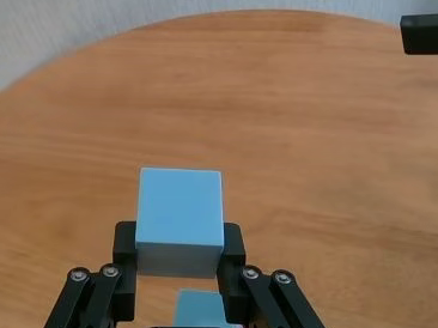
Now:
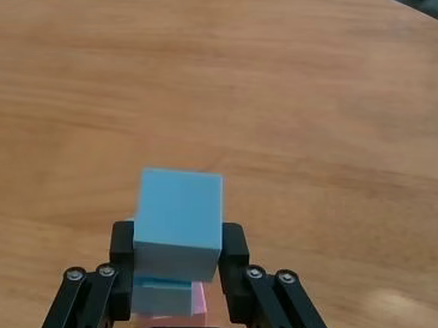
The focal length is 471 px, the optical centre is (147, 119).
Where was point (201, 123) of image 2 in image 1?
[257, 183]
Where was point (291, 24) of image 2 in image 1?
[347, 77]
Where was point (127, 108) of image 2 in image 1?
[191, 167]
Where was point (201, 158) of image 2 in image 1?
[256, 217]
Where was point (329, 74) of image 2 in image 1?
[383, 131]
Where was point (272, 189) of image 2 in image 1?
[320, 250]
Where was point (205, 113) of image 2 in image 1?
[261, 172]
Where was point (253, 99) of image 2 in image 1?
[306, 158]
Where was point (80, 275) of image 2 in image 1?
on the gripper
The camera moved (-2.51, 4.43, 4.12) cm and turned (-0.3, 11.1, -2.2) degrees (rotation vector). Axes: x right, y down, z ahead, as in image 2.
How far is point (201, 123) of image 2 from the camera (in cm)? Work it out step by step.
Match in image 1: (257, 183)
Lens distortion: small
Corrected for the turn = (257, 183) rotated by (0.3, -11.1, 2.2) degrees = (161, 181)
Parallax in y = 181 - 123 = 58 px
Pixels from centre = 181 - 119 = 62 px
Depth = (focal length * move down - pixels from centre * move ahead) / parallax = (471 * 4.43 - 62 * 4.12) / 58 = (2086.53 - 255.44) / 58 = 1831.09 / 58 = 31.6 cm
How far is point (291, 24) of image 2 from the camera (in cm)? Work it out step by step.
Match in image 1: (347, 77)
Lens distortion: small
Corrected for the turn = (347, 77) rotated by (0.3, -11.1, 2.2) degrees = (248, 83)
Parallax in y = 83 - 24 = 59 px
Pixels from centre = 83 - 119 = -36 px
Depth = (focal length * move down - pixels from centre * move ahead) / parallax = (471 * 4.43 - (-36) * 4.12) / 59 = (2086.53 - (-148.32)) / 59 = 2234.85 / 59 = 37.9 cm
